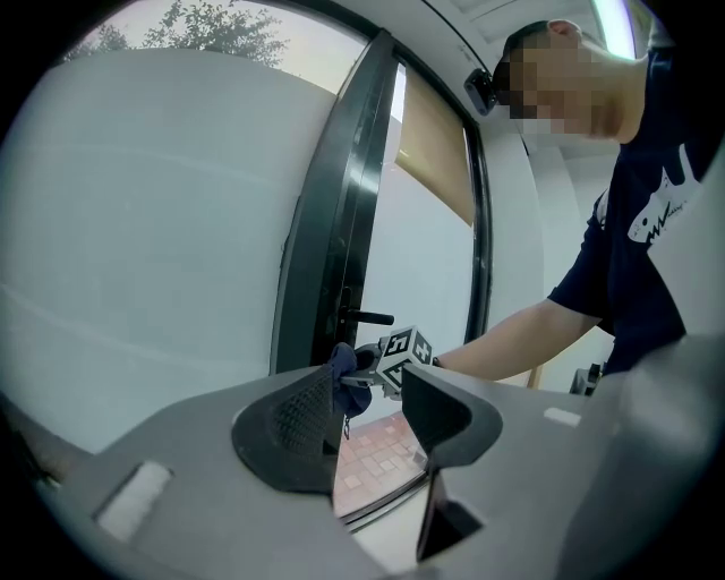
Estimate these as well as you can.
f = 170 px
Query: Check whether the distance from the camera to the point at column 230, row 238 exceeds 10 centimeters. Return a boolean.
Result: true
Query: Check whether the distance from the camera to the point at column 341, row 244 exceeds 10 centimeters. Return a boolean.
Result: true
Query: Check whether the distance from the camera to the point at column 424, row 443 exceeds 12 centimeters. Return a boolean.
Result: false
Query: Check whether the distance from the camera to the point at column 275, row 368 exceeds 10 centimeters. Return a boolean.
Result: true
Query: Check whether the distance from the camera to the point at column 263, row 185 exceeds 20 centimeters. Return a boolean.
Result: true
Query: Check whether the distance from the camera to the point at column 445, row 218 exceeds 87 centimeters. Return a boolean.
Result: false
